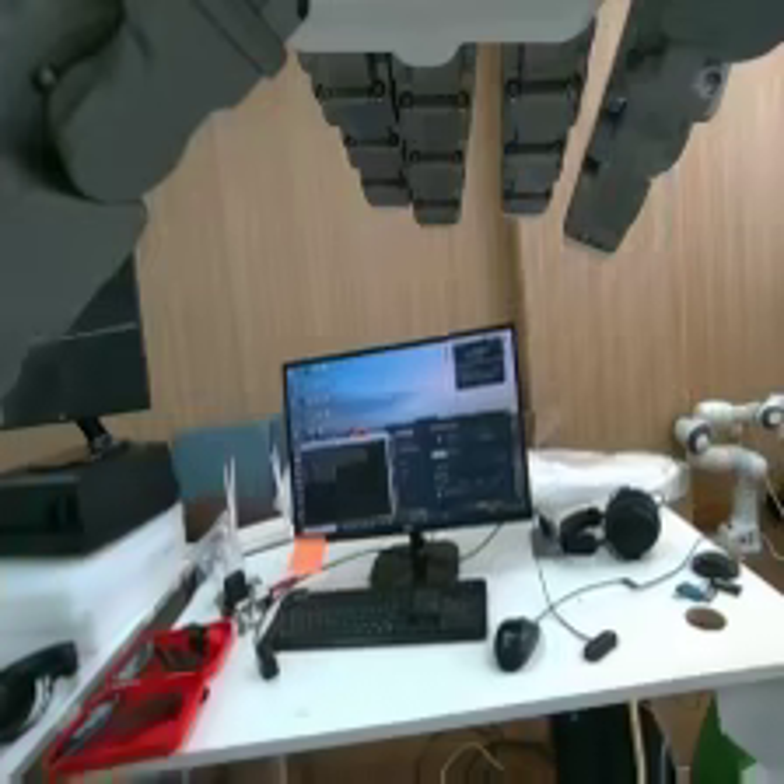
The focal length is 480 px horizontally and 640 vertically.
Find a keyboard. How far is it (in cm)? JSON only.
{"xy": [449, 614], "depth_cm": 91.1}
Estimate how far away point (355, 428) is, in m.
1.108
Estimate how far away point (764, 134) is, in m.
2.563
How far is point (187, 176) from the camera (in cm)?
275.0
